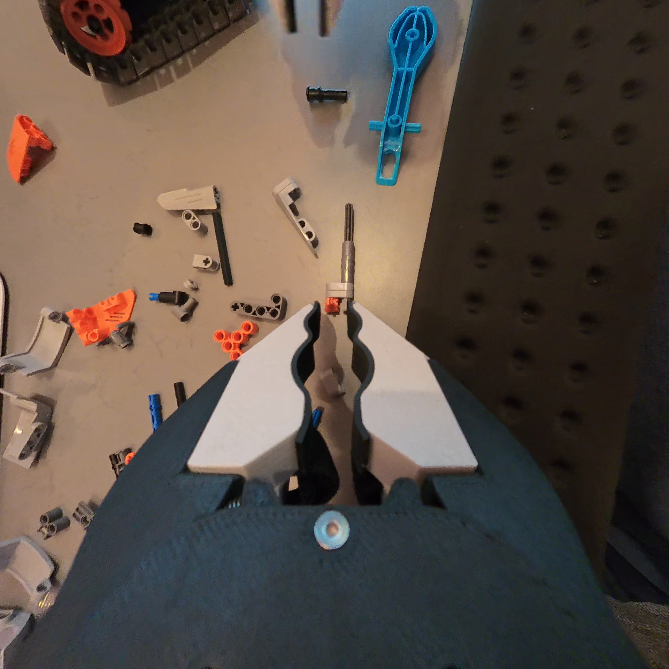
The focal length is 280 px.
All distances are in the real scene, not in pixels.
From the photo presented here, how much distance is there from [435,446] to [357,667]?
0.041m

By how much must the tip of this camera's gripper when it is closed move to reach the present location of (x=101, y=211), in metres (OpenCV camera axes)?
(-0.161, -0.070, 0.042)

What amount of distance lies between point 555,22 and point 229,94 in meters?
0.180

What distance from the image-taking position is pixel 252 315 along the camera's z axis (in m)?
0.164

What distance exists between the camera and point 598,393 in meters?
0.121

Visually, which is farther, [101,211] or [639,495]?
[101,211]

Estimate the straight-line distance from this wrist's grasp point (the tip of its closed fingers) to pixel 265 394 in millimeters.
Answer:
80

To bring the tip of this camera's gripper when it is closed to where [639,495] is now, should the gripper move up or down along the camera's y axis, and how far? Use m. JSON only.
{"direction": "down", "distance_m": 0.107}

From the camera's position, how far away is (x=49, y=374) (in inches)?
7.60

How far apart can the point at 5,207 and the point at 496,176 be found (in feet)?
1.081

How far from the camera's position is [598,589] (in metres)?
0.046

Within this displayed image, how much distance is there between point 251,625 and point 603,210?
18.3 centimetres

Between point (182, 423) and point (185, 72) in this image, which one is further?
point (185, 72)

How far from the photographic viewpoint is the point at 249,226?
0.175 meters

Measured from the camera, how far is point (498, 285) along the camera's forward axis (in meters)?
0.130

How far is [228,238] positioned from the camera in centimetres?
17.7

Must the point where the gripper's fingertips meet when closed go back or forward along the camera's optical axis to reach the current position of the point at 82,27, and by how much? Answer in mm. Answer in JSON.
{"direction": "forward", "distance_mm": 21}

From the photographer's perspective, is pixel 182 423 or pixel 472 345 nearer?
pixel 182 423

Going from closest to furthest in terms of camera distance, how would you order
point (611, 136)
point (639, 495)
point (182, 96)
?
1. point (611, 136)
2. point (639, 495)
3. point (182, 96)

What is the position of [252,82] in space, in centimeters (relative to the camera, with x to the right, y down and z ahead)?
(-5.3, -16.2, 18.1)

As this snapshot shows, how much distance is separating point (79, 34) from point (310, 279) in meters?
0.210

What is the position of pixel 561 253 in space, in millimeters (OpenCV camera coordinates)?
(102, -36, 126)

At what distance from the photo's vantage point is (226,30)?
18.6 centimetres

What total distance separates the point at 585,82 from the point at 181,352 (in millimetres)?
251

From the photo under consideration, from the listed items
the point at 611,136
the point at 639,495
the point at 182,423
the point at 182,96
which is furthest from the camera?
the point at 182,96

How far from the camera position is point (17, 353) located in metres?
0.199

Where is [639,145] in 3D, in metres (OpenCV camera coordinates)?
(0.134, -0.083, 0.123)
